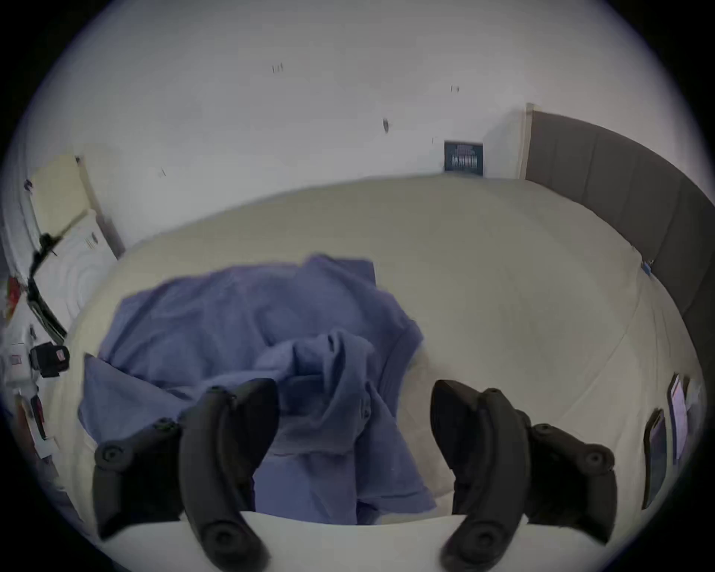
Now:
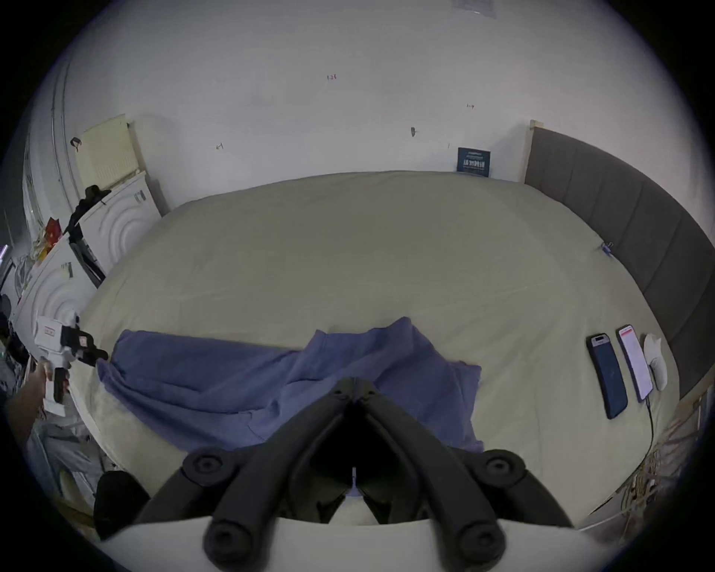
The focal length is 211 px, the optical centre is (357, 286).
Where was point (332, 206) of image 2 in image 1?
[273, 246]
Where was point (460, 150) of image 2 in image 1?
[447, 144]
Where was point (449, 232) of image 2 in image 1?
[460, 286]
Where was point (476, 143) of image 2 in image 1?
[465, 134]
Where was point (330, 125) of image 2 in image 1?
[280, 130]
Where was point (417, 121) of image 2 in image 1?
[389, 113]
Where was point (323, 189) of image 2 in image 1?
[271, 215]
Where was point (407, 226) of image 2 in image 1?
[385, 280]
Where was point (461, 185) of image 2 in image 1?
[456, 190]
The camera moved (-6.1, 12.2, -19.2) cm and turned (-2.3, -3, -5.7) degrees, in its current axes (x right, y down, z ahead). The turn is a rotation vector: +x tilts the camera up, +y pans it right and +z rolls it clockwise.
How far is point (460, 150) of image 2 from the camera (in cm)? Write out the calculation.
Match in image 1: (447, 144)
Lens distortion: too large to triangulate
Estimated depth ≈ 79.5 cm
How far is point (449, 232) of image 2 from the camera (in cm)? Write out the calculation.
Match in image 1: (460, 286)
Lens distortion: too large to triangulate
Estimated depth ≈ 43.1 cm
